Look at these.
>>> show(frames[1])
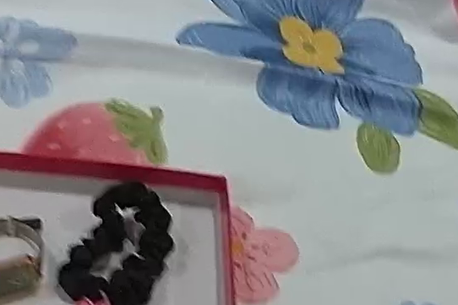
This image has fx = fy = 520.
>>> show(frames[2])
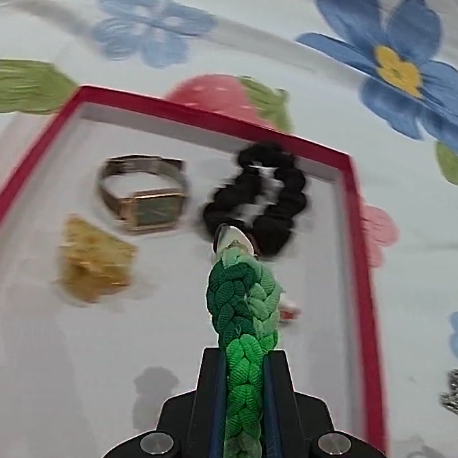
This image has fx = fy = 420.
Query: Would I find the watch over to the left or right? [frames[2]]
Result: left
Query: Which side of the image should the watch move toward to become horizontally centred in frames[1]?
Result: right
